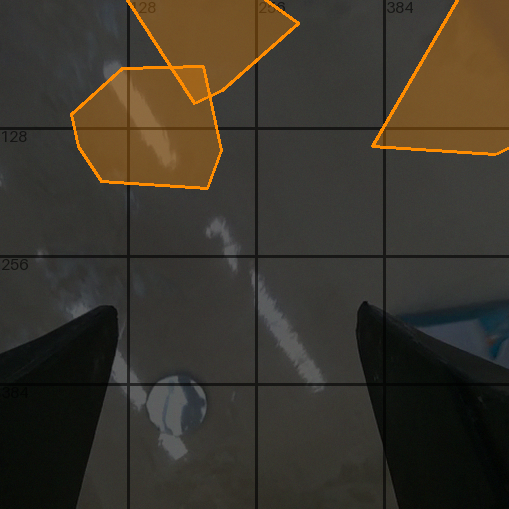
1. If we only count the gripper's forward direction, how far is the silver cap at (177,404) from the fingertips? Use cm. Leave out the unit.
5.5
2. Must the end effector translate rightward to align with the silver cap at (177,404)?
nope
